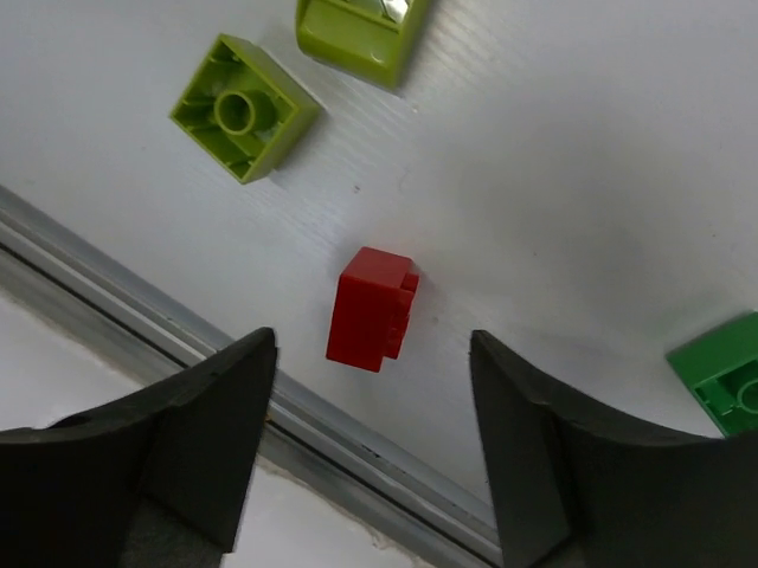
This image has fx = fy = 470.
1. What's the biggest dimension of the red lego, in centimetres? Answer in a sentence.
It's 4.1 cm long.
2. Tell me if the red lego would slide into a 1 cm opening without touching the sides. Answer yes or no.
no
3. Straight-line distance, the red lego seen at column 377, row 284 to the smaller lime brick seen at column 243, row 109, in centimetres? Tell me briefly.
Roughly 7.1 cm.
